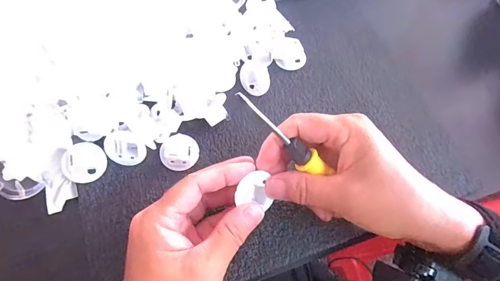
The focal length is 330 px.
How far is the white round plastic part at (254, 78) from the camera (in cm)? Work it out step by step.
Edge pixels: (254, 61), (254, 96)
Physical span ≈ 3.4 cm
Apparent span = 96 − 61 = 35 px
Distance = focal length × physical span / apparent span = 330 × 3.4 / 35 = 32.1 cm
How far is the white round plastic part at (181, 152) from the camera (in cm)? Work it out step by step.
Edge pixels: (159, 152), (199, 152)
Physical span ≈ 3.5 cm
Apparent span = 199 − 159 = 40 px
Distance = focal length × physical span / apparent span = 330 × 3.5 / 40 = 28.9 cm
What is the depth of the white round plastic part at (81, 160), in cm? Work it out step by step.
Edge pixels: (61, 162), (107, 162)
Physical span ≈ 3.8 cm
Apparent span = 107 − 61 = 46 px
Distance = focal length × physical span / apparent span = 330 × 3.8 / 46 = 27.3 cm
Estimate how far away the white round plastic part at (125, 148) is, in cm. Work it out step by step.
Edge pixels: (103, 148), (146, 148)
Physical span ≈ 3.6 cm
Apparent span = 146 − 103 = 43 px
Distance = focal length × physical span / apparent span = 330 × 3.6 / 43 = 27.6 cm
